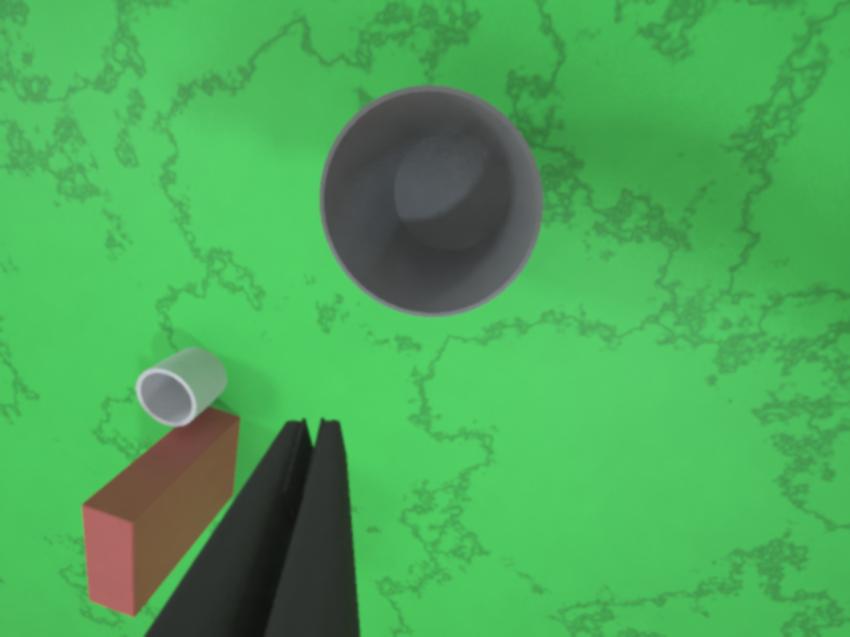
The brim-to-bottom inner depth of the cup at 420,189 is 0.08 meters.
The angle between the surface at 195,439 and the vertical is 0°.
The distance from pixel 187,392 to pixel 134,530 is 0.11 meters.
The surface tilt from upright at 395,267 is 10°.
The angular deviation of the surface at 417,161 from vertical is 90°.
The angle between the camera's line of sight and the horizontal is 67°.
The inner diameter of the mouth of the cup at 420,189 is 0.09 meters.
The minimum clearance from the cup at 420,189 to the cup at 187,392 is 0.17 meters.
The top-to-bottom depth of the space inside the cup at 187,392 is 0.03 meters.
